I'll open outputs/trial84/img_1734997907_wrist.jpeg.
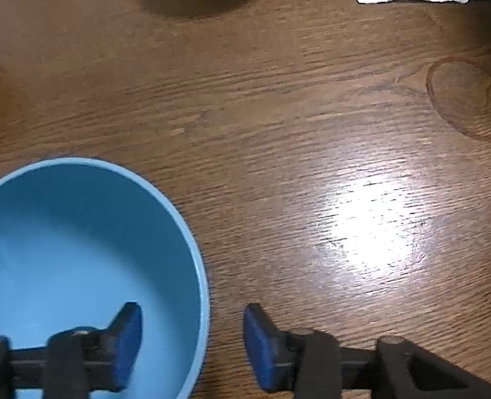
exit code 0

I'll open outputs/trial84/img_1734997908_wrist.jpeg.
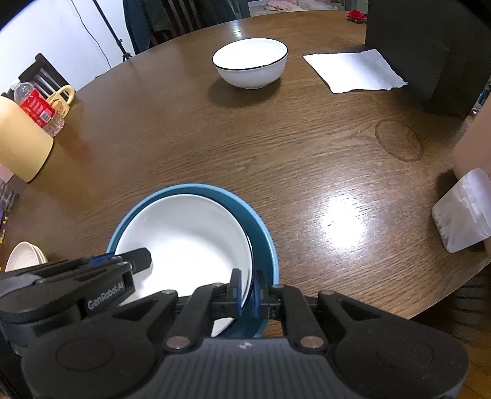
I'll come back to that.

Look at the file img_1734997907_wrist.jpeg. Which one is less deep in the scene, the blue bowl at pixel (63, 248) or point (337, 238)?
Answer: the blue bowl at pixel (63, 248)
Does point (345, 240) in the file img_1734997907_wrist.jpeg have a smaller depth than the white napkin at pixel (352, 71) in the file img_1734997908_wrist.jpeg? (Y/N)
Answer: Y
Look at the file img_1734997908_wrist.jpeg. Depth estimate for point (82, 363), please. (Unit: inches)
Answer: 1.4 in
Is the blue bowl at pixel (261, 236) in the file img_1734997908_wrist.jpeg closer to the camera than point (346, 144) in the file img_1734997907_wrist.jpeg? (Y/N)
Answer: Y
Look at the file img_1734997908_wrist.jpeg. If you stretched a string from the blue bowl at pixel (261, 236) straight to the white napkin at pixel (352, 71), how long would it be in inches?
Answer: 14.3 in
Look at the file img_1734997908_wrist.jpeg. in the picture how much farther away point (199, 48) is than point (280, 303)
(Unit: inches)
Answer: 12.8 in
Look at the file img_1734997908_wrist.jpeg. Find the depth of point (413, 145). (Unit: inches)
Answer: 9.3 in
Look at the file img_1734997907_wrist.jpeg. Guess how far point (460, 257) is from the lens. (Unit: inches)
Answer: 9.1 in
